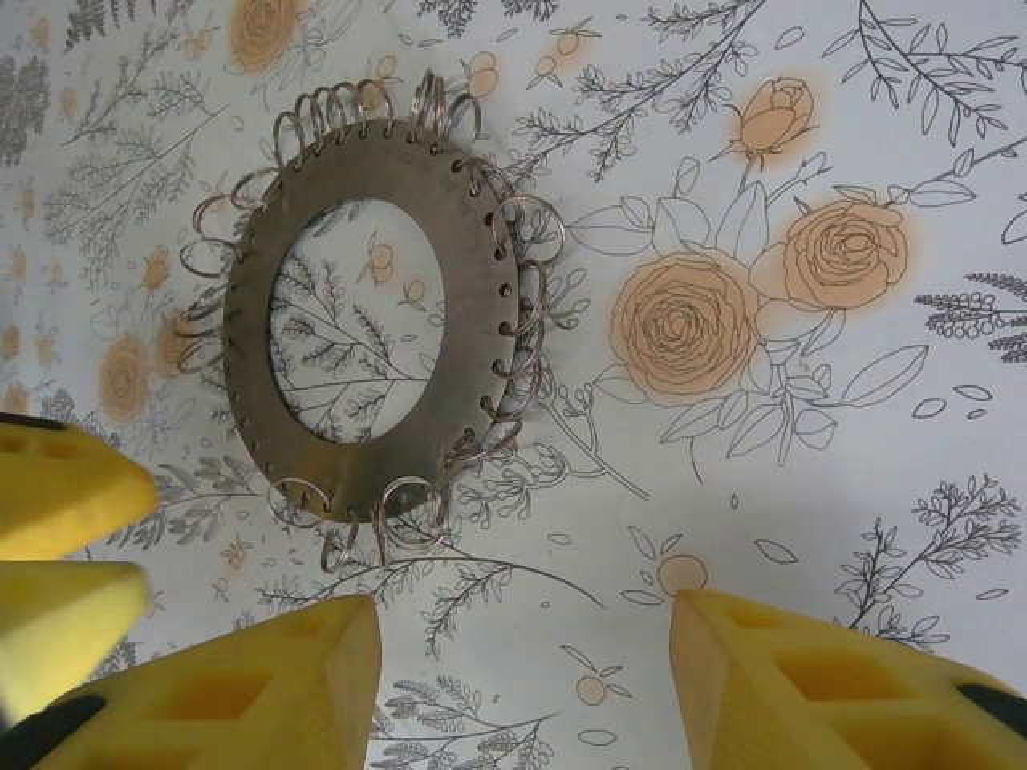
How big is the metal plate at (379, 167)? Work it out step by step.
True span ≈ 13.4 cm
Edges: (335, 518), (403, 131)
Span in the image = √((403 − 335)² + (518 − 131)²) = 393 px
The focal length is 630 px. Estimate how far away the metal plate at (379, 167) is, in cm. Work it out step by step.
Distance from the camera = focal length × true span / span in the image = 630 × 13.4 / 393 = 21.5 cm
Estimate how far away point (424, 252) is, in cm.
20.8
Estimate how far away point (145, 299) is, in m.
0.286
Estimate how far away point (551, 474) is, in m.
0.181
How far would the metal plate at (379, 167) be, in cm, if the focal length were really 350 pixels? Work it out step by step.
Distance from the camera = focal length × true span / span in the image = 350 × 13.4 / 393 = 11.9 cm
